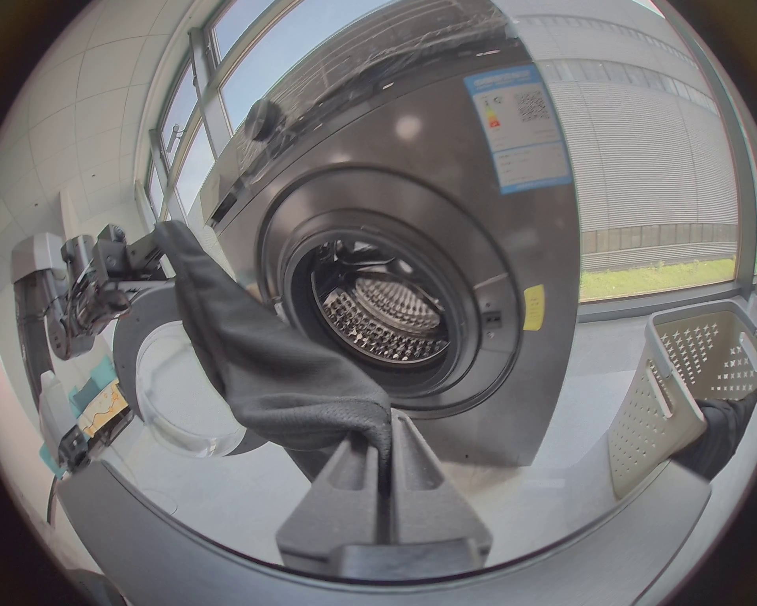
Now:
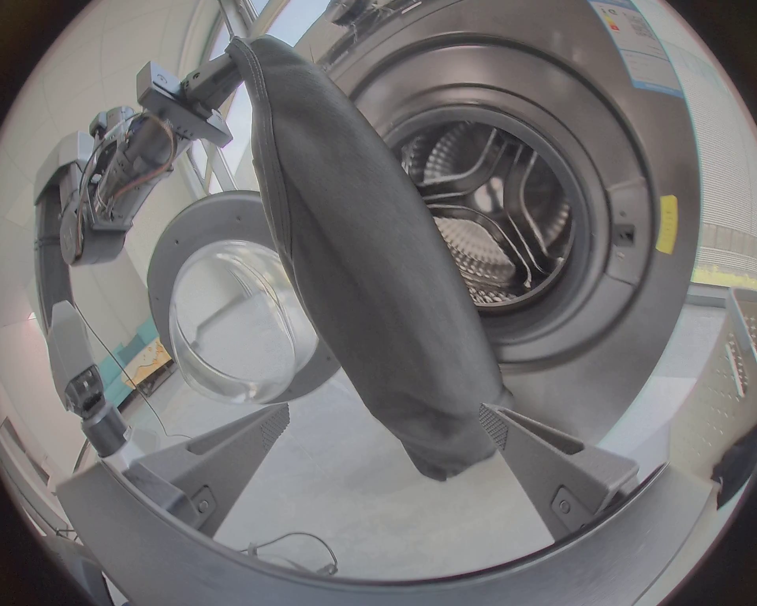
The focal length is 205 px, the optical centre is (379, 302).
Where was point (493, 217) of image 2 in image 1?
[414, 282]
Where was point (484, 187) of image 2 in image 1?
[401, 260]
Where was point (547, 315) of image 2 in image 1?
[440, 379]
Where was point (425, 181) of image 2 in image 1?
[355, 249]
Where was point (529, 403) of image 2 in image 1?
[451, 441]
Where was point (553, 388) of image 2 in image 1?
[465, 430]
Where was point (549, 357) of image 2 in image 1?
[454, 407]
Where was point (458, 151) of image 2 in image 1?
hidden
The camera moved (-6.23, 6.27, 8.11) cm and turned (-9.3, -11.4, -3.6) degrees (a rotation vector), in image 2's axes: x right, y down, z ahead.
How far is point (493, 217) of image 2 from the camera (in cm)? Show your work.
In image 1: (414, 282)
Lens distortion: too large to triangulate
Depth by eye ≈ 42.8 cm
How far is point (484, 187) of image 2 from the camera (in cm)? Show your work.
In image 1: (401, 260)
Lens distortion: too large to triangulate
Depth by eye ≈ 39.8 cm
